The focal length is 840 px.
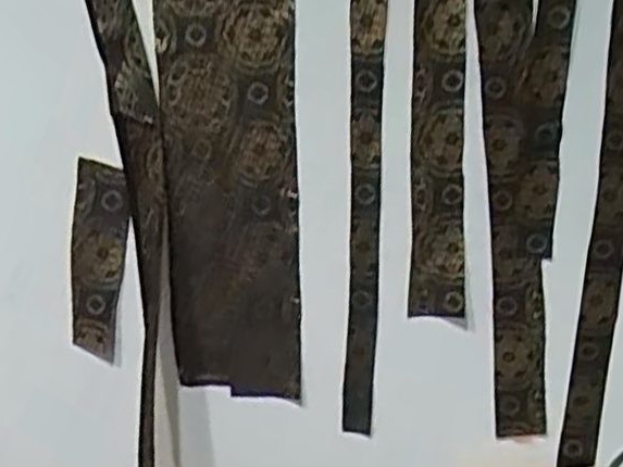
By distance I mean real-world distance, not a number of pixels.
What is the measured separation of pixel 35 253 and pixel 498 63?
441mm

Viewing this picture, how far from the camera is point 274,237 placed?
73.1 cm

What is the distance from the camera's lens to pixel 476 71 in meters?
0.72

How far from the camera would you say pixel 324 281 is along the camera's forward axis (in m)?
0.74

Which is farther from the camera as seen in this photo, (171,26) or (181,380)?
(181,380)

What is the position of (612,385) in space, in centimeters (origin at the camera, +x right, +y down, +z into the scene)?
(27.5, 13.8, 76.6)

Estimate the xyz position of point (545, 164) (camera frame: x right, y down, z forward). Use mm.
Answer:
(197, -58, 707)

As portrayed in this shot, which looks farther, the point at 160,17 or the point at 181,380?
the point at 181,380

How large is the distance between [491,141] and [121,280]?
1.127 ft

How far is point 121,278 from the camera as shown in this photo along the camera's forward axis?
2.438ft

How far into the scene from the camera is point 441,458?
0.76 metres

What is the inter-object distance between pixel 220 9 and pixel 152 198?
0.556ft

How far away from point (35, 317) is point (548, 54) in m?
0.52

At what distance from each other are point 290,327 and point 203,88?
0.725 ft

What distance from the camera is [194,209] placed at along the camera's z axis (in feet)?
2.39

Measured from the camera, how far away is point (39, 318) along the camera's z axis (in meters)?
0.79

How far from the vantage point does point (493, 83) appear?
747 mm

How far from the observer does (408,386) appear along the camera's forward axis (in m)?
0.77

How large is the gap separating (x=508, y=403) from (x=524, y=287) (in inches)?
4.48

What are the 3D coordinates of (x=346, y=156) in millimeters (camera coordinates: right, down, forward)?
(29, -64, 702)
